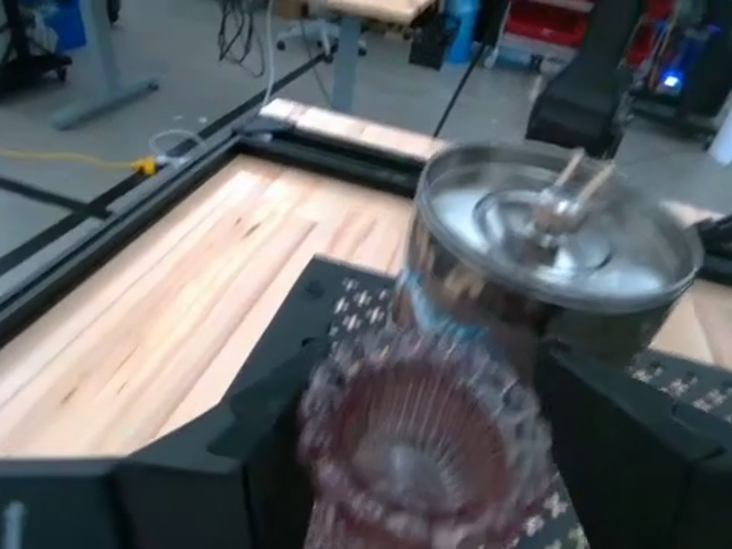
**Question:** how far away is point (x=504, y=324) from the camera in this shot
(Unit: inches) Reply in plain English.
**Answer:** Looking through the camera, point (x=504, y=324) is about 4.5 inches away.

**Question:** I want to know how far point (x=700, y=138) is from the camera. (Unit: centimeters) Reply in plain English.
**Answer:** The distance from the camera to point (x=700, y=138) is 362.9 centimeters.

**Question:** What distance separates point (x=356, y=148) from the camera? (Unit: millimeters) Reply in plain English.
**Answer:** In this image, the depth of point (x=356, y=148) is roughly 618 millimeters.

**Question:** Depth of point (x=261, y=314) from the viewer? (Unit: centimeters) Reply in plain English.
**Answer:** Point (x=261, y=314) lies at roughly 40.0 centimeters from the camera.

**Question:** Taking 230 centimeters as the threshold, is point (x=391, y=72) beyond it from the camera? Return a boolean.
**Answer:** true

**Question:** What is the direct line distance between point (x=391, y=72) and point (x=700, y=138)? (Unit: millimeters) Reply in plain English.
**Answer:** In the real scene, point (x=391, y=72) and point (x=700, y=138) are separated by 2419 millimeters, point to point.

